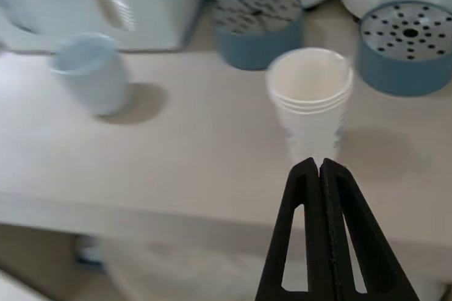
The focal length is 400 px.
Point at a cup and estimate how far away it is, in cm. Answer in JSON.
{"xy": [88, 64], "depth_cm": 47.7}
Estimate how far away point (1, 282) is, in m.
0.769
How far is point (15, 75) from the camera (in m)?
0.571
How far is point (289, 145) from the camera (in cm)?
41.6
